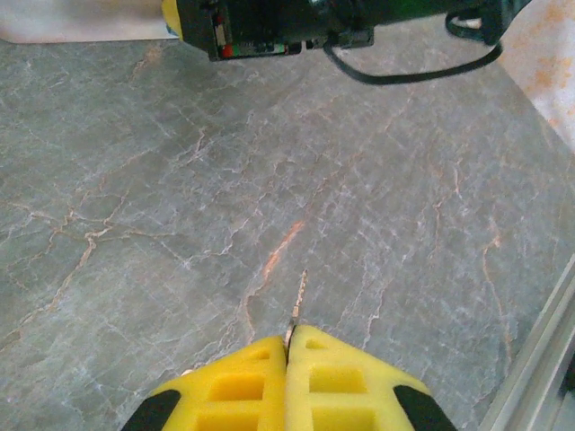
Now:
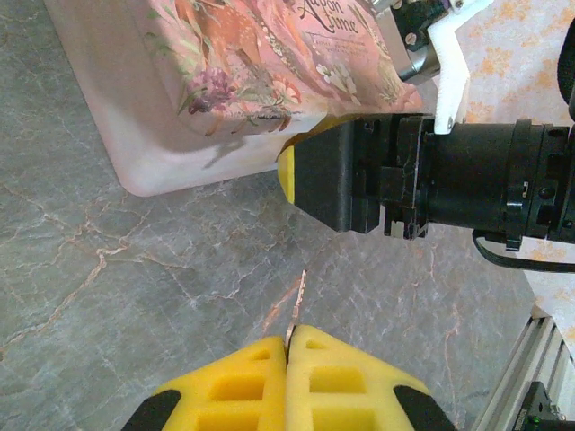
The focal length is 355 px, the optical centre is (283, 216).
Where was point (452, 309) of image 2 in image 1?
[488, 222]
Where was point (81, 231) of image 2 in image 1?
[67, 221]
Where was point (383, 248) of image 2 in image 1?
[391, 175]
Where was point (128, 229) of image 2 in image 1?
[110, 211]
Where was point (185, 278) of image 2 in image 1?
[175, 244]
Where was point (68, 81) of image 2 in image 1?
[27, 92]
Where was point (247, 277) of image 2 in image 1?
[239, 232]
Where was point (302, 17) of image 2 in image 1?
out of view
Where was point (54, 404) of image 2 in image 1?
[72, 367]
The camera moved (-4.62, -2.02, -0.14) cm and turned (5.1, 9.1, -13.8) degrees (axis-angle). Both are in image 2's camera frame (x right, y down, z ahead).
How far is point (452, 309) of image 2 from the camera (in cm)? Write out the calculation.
Match in image 1: (488, 222)
Lens distortion: small
Corrected for the turn = (488, 222) rotated by (-5.1, -9.1, 13.8) degrees = (410, 291)
Shift in x = 410 - 452 = -42 px
Pixels from centre = 410 - 283 = 127 px
Depth = (focal length * move right - pixels from centre * move ahead) / shift = (355 * (-4.62) - 127 * (-0.14)) / (-42) = (-1640.1 - (-17.78)) / (-42) = -1622.32 / (-42) = 38.6 cm
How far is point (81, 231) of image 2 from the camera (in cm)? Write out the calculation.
Match in image 1: (67, 221)
Lens distortion: small
Corrected for the turn = (67, 221) rotated by (-5.1, -9.1, 13.8) degrees = (-16, 190)
Shift in x = -16 - 81 = -97 px
Pixels from centre = -16 - 283 = -299 px
Depth = (focal length * move right - pixels from centre * move ahead) / shift = (355 * (-4.62) - (-299) * (-0.14)) / (-97) = (-1640.1 - 41.86) / (-97) = -1681.96 / (-97) = 17.3 cm
